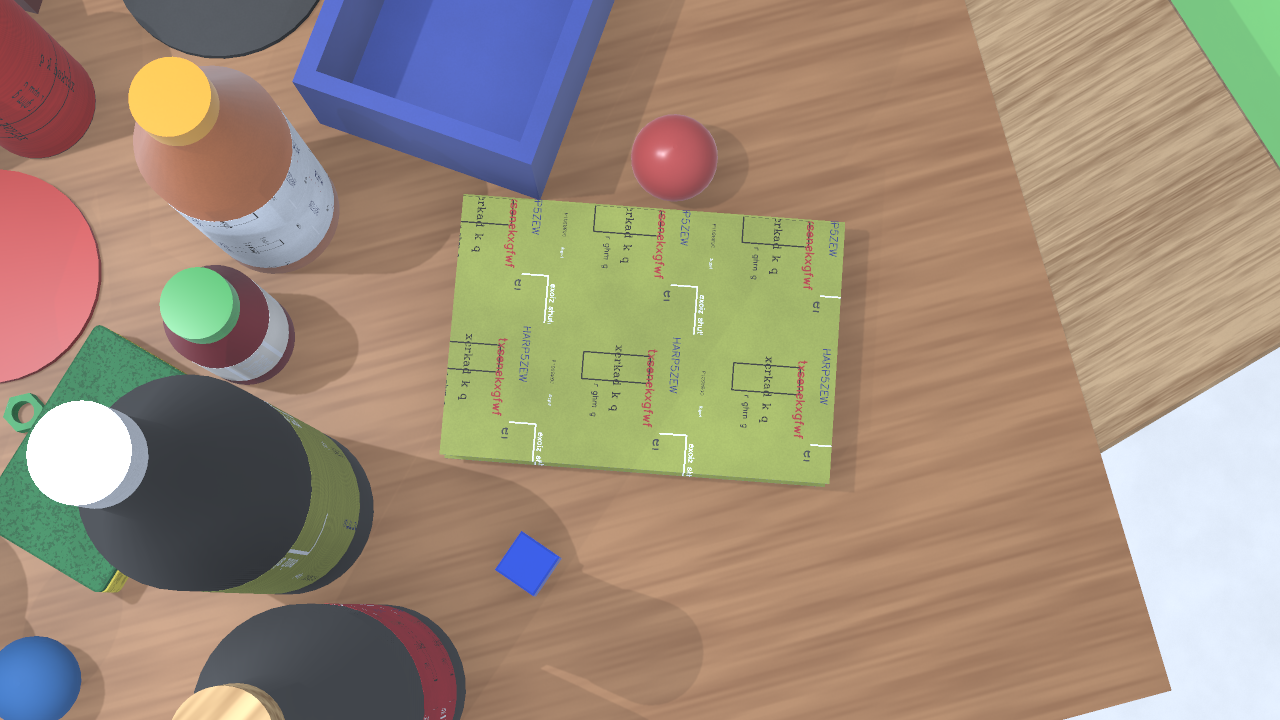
- Estimate how far from the lens the spot at 434,221 is.
A) 118.7 cm B) 55.7 cm C) 173.5 cm D) 81.3 cm
- D) 81.3 cm
- Estimate how far from the lens the block at 528,564 is.
A) 77.0 cm B) 145.7 cm
- A) 77.0 cm
- Estimate how far from the lens the nut at 15,408 is.
A) 38.9 cm B) 79.6 cm
- B) 79.6 cm
- Estimate how far from the lens the ball at 37,679 is.
A) 74.6 cm B) 135.5 cm
- A) 74.6 cm
